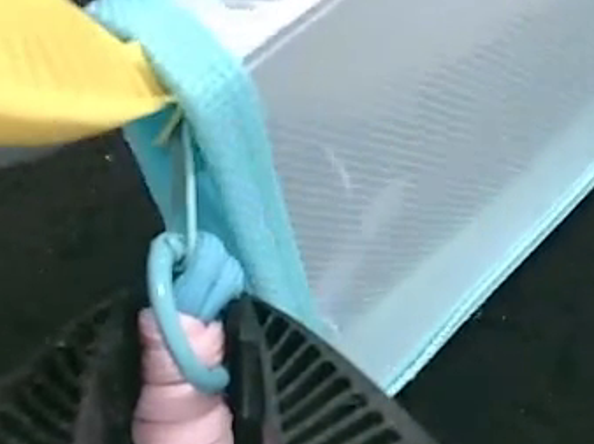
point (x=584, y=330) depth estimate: 23.3 centimeters
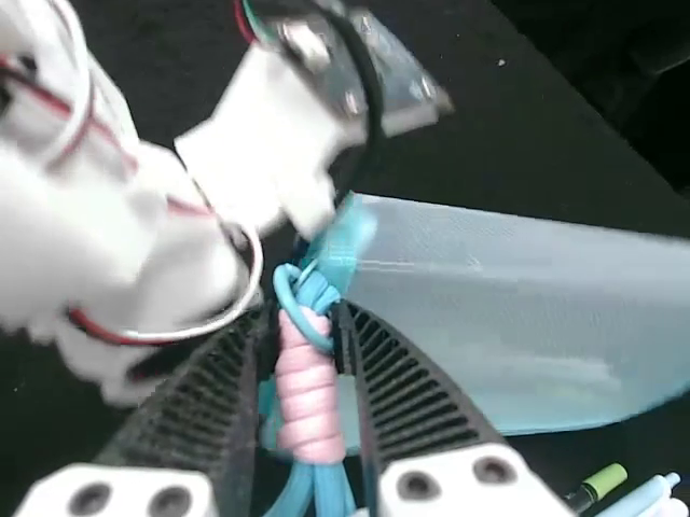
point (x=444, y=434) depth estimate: 8.6 centimeters
